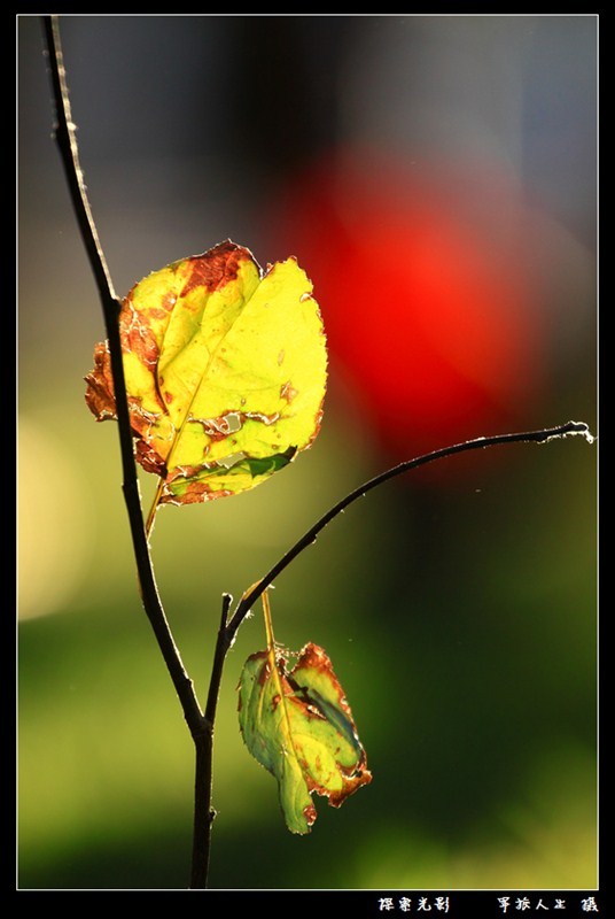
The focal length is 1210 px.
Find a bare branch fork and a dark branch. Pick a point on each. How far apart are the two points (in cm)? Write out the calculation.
Bare branch fork: pixel (132, 492), depth ≈ 26.0 cm
Dark branch: pixel (118, 378), depth ≈ 25.5 cm
Gap across the image ≈ 2.4 cm
Depth gap = 26.0 - 25.5 = 0.5 cm
Straight-line distance = sqrt(gap across the image^2 + depth gap^2) = sqrt(2.4^2 + 0.5^2) = 2.5 cm
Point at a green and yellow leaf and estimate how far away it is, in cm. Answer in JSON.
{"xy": [217, 371], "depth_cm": 31.0}
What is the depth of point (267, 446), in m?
0.312
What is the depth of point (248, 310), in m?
0.307
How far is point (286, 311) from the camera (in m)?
0.304
